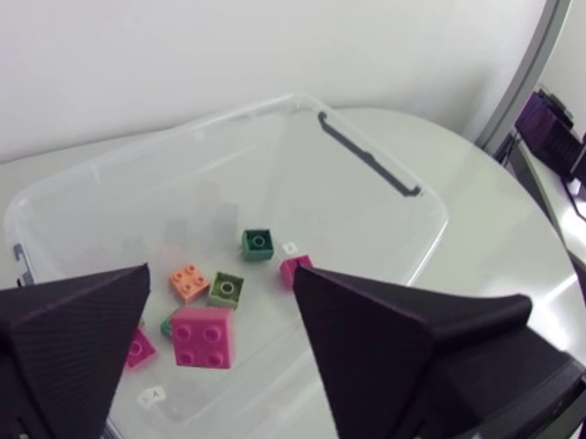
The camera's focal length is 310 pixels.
What's the distance to the spot at (72, 173) from the camera position in cm? Answer in JSON. Answer: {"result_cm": 16.1}
Is the spot at (35, 37) nearer the camera than the spot at (97, 191), or is it the reverse? Answer in JSON. Answer: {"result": "spot at (97, 191)"}
Depth of the spot at (424, 35) from the viewer in cm? Answer in JSON. Answer: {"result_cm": 64.6}
